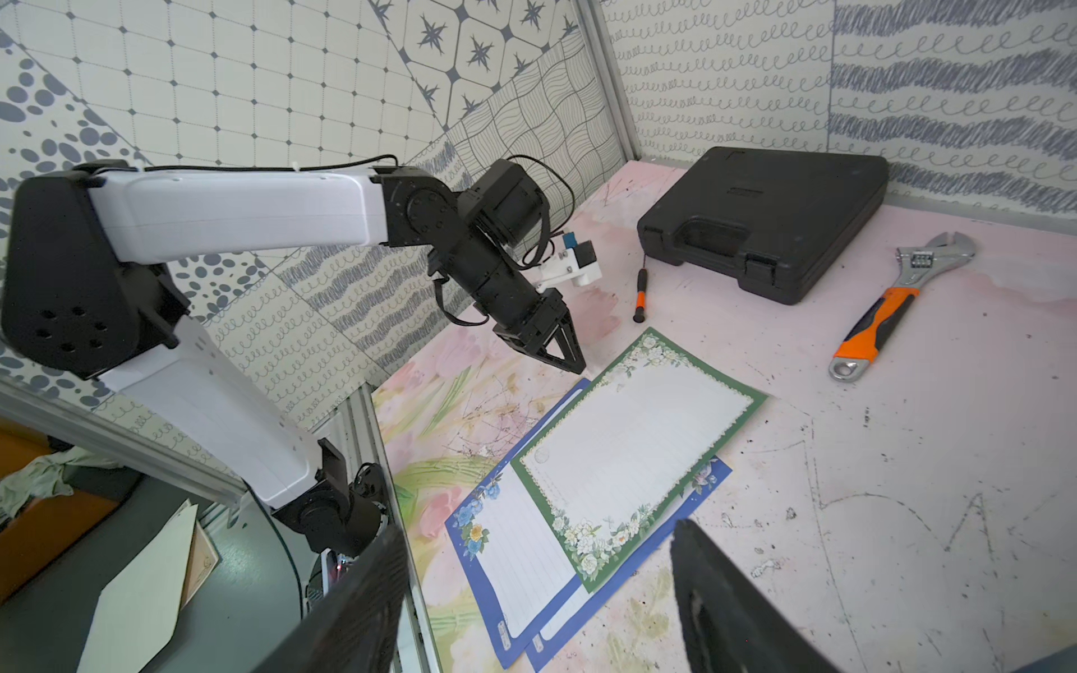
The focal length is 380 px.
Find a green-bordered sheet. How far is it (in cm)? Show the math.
Location: (615, 456)
Edge pixels: (550, 529), (708, 366)
Span in the image = √((708 − 550)² + (529 − 366)²) = 227 px
Real span ≈ 24.5 cm
Distance from the camera = focal length × real span / span in the image = 380 × 24.5 / 227 = 41.0 cm
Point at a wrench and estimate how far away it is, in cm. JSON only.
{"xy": [944, 253], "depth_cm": 37.9}
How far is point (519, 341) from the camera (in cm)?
40.1
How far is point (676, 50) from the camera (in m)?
0.60
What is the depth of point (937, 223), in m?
0.41
